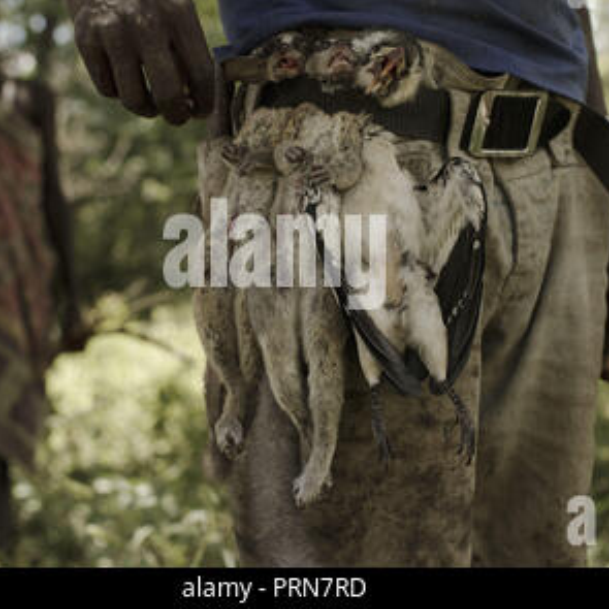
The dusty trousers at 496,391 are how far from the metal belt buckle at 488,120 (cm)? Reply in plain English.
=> The Euclidean distance from the metal belt buckle at 488,120 to the dusty trousers at 496,391 measures 26 cm.
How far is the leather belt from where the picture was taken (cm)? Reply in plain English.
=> The camera sees the leather belt at a depth of 138 cm.
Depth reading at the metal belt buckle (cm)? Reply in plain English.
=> The metal belt buckle appears at a camera distance of 134 cm.
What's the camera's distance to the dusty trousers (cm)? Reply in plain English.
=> The camera depth at the dusty trousers is 147 cm.
